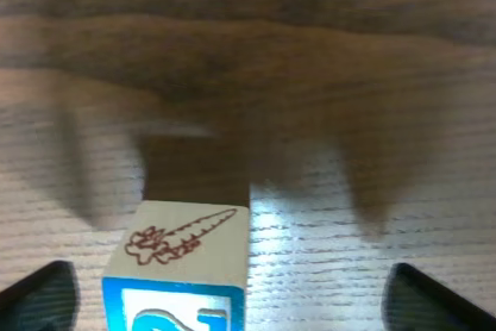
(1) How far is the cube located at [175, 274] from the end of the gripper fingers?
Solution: Around 0.02 m, I'd say.
